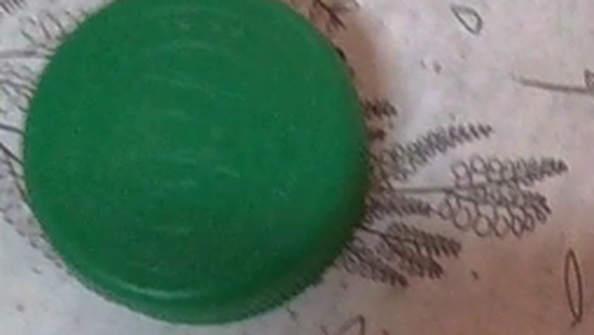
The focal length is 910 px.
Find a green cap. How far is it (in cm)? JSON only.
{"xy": [197, 167], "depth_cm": 10.1}
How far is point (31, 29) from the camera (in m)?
0.116
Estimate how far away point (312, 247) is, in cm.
10.2
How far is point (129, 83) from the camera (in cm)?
10.2
